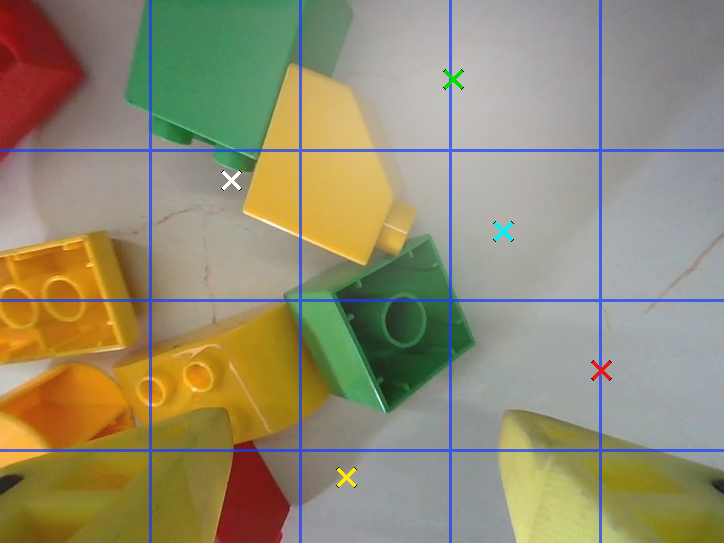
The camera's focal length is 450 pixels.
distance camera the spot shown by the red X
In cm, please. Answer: 12.0 centimeters
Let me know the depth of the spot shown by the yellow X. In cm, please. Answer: 14.3 centimeters
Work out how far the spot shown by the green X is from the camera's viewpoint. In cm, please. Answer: 10.8 centimeters
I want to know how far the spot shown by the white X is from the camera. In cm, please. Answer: 12.5 centimeters
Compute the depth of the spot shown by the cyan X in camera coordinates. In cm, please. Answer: 11.5 centimeters
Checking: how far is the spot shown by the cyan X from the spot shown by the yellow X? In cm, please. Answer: 9.2 centimeters
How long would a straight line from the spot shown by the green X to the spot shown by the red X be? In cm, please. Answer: 8.6 centimeters
